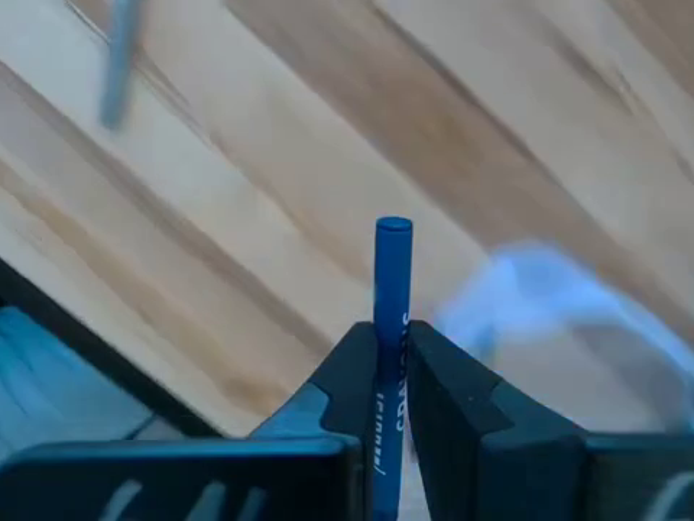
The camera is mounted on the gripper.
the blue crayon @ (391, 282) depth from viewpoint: 9.6 centimetres.
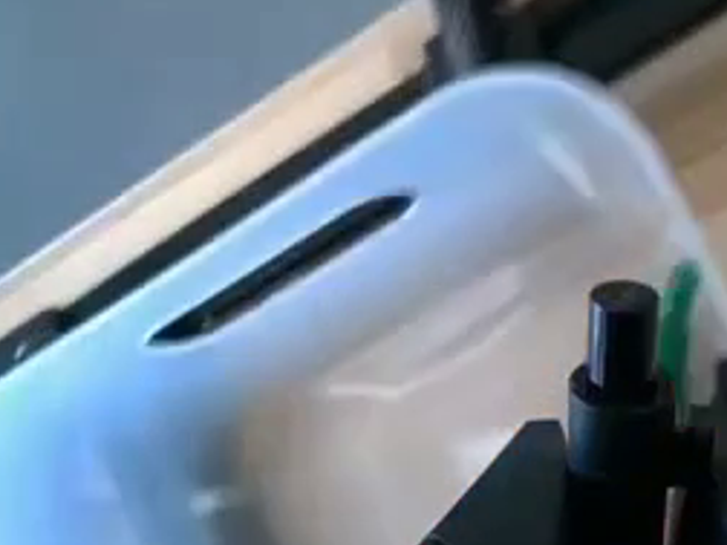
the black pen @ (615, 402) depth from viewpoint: 8.4 centimetres.
